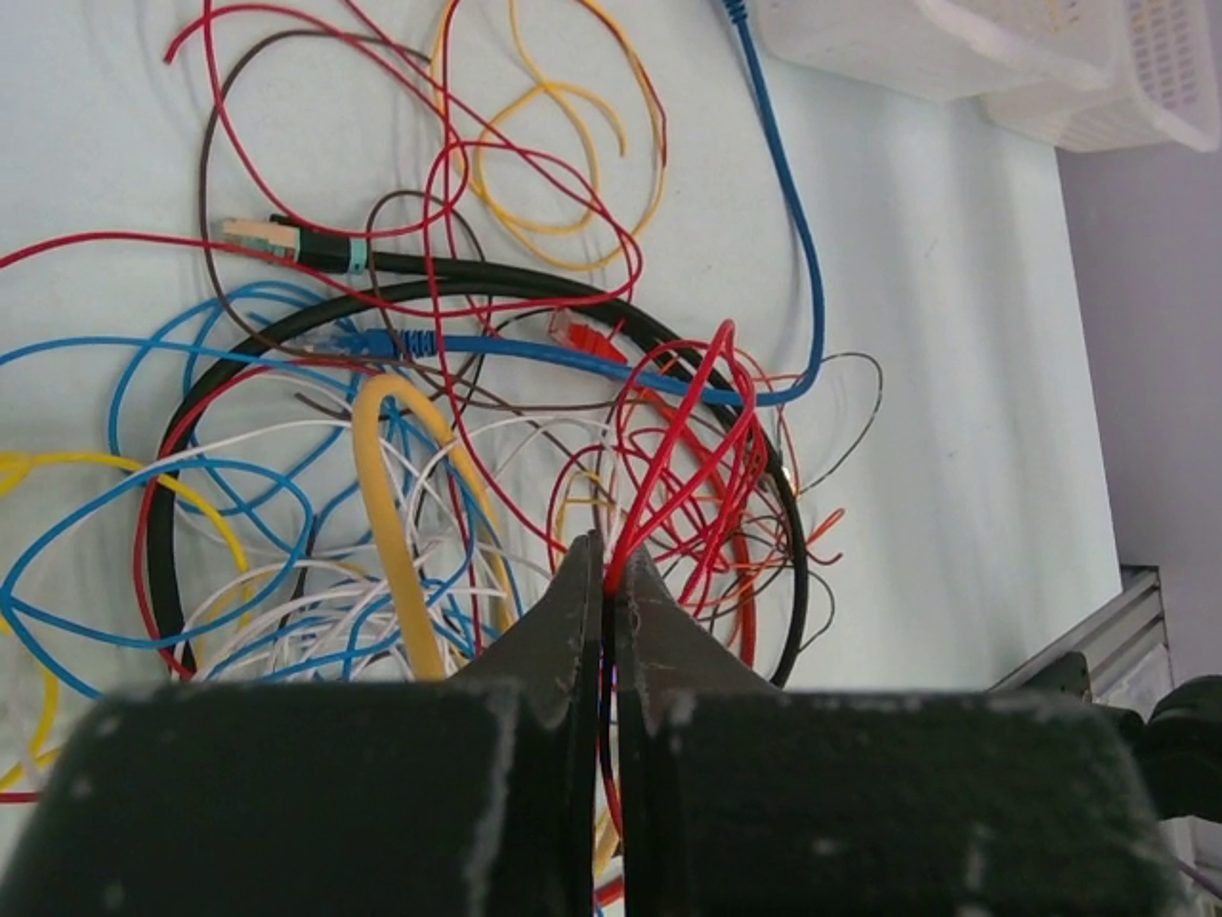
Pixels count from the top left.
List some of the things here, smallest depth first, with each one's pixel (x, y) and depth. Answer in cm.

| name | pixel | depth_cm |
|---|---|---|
| yellow wire | [377, 490] | 16.5 |
| yellow wire | [14, 467] | 19.1 |
| white wire | [260, 623] | 21.1 |
| thin blue wire | [272, 291] | 23.8 |
| white plastic basket | [1165, 85] | 64.6 |

